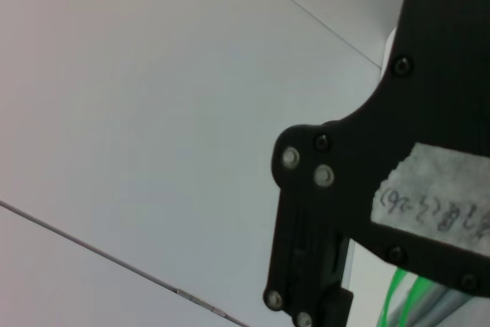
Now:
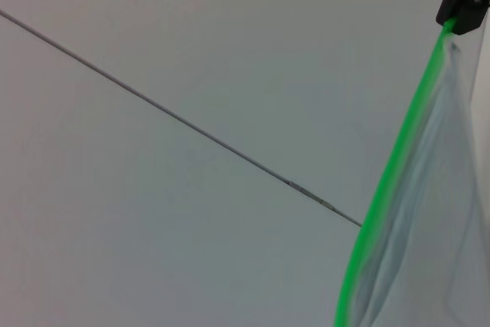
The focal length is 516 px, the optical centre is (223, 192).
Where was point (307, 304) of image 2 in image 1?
out of view
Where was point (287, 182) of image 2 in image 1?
[174, 290]
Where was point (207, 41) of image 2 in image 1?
[84, 139]
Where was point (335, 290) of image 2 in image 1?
out of view
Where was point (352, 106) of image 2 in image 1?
[244, 202]
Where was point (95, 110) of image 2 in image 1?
out of view
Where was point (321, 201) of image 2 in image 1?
[212, 309]
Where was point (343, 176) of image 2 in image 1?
[235, 278]
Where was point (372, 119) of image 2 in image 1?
[265, 214]
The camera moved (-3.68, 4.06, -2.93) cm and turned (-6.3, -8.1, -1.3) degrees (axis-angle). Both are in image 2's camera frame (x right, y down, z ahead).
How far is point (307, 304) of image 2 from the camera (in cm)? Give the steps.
In image 1: out of view, so can't triangulate
Estimated depth ≈ 41.7 cm
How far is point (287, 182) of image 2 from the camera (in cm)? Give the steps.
In image 1: (174, 290)
Lens distortion: small
With the camera's turn undone = (174, 290) rotated by (6.3, 8.1, 1.3) degrees = (246, 232)
Shift in y = 232 - 182 = 50 px
Pixels from centre = 232 - 192 = 40 px
Depth = (focal length · move down - pixels from centre · move ahead) / shift = (516 · 4.06 - 40 · (-2.93)) / 50 = (2094.96 - (-117.2)) / 50 = 2212.16 / 50 = 44.2 cm
